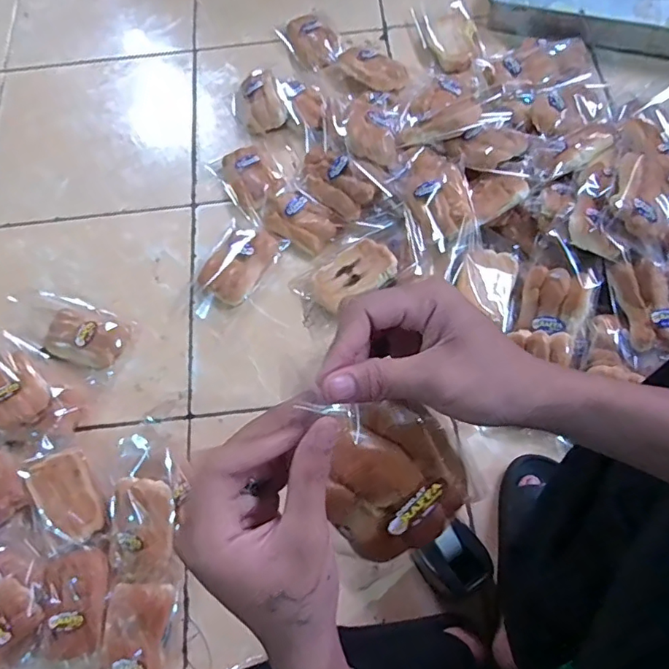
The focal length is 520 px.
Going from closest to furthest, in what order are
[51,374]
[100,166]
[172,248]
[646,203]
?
[646,203] → [51,374] → [172,248] → [100,166]

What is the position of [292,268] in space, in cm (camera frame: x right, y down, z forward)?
(-6.9, -10.9, 90.6)

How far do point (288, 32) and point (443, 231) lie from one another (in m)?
0.637

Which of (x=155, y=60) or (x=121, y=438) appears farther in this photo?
(x=155, y=60)

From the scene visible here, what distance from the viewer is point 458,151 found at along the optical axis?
87.3 cm

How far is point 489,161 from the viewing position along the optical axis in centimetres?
83.6

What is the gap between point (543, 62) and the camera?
1051mm

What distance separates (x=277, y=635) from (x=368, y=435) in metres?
0.112

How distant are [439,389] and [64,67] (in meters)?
1.228

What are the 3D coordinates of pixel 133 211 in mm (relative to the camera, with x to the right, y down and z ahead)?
(-370, -224, 1006)

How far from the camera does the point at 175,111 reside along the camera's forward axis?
1.108 meters

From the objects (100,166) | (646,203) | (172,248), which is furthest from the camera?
(100,166)

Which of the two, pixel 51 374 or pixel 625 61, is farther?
pixel 625 61

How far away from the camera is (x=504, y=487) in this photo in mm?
700

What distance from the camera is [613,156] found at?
0.791 metres

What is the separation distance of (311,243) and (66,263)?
17.41 inches

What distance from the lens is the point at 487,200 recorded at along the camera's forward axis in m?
0.835

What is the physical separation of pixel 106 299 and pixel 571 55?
0.986 meters

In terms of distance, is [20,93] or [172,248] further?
[20,93]

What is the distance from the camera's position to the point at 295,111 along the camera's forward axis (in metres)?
1.029

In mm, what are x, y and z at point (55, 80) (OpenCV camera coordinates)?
(-569, -515, 1143)

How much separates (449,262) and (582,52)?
59.0cm

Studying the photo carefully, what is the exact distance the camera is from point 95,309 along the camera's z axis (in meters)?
0.891
